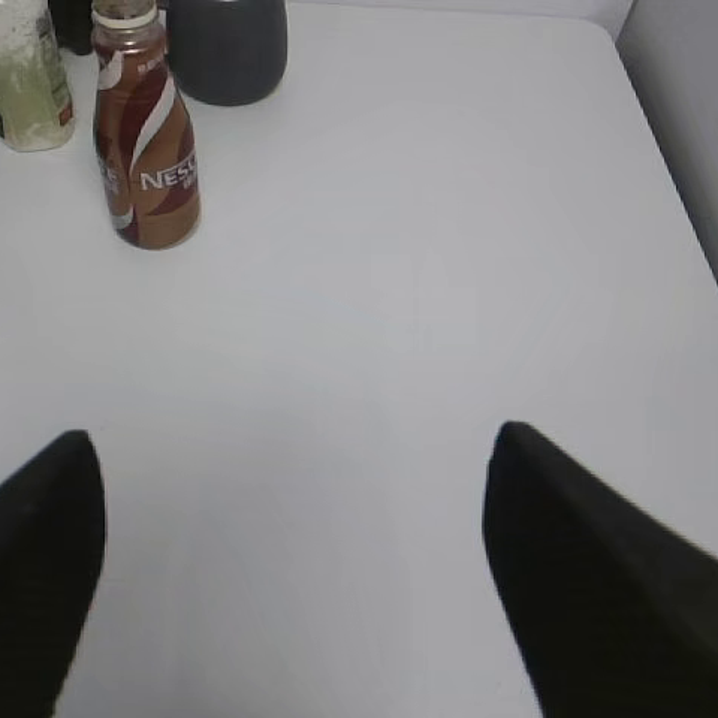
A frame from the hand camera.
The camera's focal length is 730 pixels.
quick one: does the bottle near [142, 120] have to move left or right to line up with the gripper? right
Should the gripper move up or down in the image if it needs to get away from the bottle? down
